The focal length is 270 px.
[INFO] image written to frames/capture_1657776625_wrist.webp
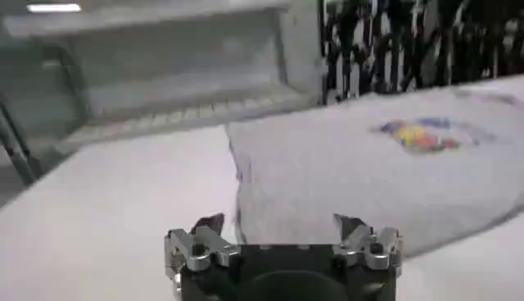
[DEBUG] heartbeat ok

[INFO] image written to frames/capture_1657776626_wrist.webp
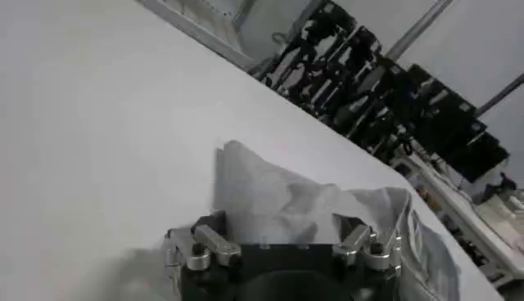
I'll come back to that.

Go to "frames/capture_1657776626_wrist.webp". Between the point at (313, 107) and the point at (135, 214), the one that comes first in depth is the point at (135, 214).
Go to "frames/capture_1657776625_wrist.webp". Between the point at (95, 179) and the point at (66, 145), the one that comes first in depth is the point at (95, 179).
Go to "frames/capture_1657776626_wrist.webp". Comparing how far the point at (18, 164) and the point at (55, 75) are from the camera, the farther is the point at (55, 75).
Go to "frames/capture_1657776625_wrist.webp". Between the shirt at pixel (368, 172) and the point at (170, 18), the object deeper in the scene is the point at (170, 18).
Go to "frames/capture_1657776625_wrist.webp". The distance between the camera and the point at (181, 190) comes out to 40.1 centimeters.
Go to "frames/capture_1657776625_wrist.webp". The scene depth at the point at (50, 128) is 102.6 centimeters.
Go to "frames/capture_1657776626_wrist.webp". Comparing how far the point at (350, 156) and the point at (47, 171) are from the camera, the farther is the point at (350, 156).
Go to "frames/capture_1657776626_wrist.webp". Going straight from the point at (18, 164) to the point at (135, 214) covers 7.1 centimeters.
